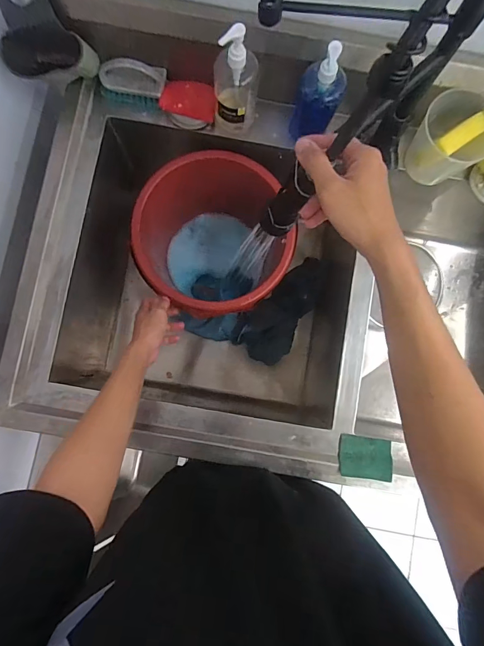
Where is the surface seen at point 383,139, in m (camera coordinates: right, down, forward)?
(0.244, -0.316, 0.667)

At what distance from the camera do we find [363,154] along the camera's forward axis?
1.189 feet

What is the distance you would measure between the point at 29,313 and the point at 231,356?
0.471m

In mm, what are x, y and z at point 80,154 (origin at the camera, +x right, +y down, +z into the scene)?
(-294, -306, 704)

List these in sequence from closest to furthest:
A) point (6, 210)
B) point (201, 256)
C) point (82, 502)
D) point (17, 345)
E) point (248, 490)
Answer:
1. point (82, 502)
2. point (248, 490)
3. point (17, 345)
4. point (6, 210)
5. point (201, 256)

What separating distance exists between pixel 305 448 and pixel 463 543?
0.362 metres

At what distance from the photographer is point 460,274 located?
3.394ft

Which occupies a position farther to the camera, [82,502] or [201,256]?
[201,256]

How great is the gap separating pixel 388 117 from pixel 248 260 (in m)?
0.422

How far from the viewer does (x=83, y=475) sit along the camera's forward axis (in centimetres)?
43.6

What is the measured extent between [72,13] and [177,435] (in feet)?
2.307

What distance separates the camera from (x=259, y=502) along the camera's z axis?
0.481 m

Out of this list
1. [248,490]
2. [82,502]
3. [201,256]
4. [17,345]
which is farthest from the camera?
[201,256]

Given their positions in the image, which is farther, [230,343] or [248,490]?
[230,343]

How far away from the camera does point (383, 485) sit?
65.5 cm

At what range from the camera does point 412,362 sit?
13.87 inches

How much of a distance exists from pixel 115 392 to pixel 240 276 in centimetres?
49.6

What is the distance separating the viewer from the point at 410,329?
1.147ft

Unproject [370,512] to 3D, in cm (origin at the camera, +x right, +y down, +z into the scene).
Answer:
(29.0, 42.6, 87.1)

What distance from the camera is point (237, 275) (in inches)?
37.57

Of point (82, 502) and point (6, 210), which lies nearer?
point (82, 502)

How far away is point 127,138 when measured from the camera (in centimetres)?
82.1

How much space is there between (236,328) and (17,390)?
478 mm
